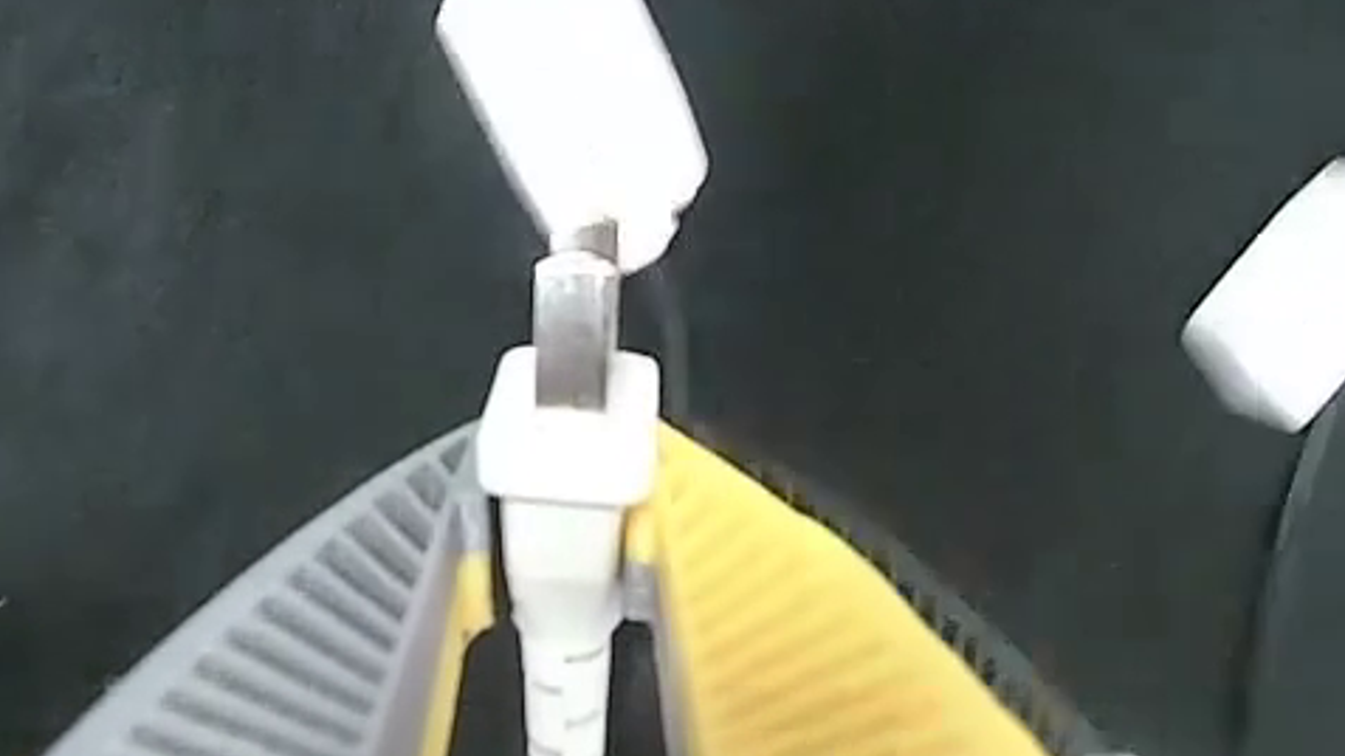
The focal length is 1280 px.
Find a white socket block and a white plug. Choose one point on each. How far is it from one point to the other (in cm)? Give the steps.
White socket block: at (573, 111), depth ≈ 22.8 cm
White plug: at (565, 421), depth ≈ 12.0 cm
Difference across the image ≈ 4.2 cm
Depth difference = 22.8 - 12.0 = 10.8 cm
Distance = √(difference across the image² + depth difference²) = √(4.2² + 10.8²) = 11.6 cm
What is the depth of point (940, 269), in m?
0.277
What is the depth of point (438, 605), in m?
0.104
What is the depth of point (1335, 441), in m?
0.322
